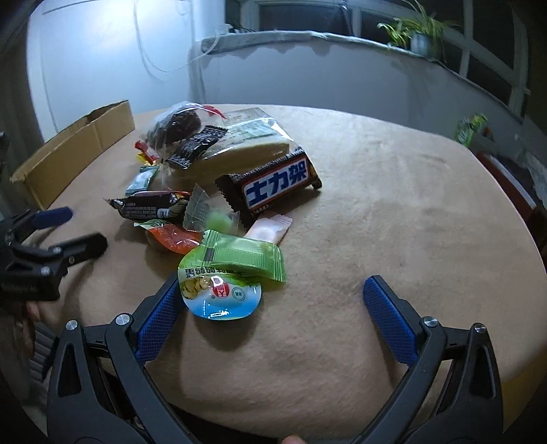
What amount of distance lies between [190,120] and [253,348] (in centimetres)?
17.3

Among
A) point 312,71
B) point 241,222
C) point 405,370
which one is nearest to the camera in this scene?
point 405,370

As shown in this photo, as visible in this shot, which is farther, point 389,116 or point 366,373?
point 389,116

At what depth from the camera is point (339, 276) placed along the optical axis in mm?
112

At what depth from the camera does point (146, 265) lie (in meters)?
0.115

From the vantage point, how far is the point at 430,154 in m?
0.239

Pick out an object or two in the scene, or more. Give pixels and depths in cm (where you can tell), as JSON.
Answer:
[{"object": "potted plant", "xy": [417, 34]}, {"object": "green wafer packet", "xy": [239, 256], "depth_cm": 10.3}, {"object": "jelly cup", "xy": [219, 294], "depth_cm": 8.6}]

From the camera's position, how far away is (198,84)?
700 millimetres

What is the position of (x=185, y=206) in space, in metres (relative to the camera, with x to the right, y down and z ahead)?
(-0.053, -0.005, 0.116)

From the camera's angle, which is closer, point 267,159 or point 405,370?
point 405,370

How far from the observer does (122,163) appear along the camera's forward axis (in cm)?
21.7

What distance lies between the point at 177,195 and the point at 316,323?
105 mm

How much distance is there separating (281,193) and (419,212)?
0.396ft

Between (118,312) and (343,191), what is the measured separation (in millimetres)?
187

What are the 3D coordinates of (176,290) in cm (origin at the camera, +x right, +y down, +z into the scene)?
(-4.9, 3.7, 9.1)

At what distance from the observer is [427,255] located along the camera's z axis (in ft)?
0.389

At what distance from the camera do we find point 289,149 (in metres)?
0.182

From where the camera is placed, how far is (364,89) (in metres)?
0.611
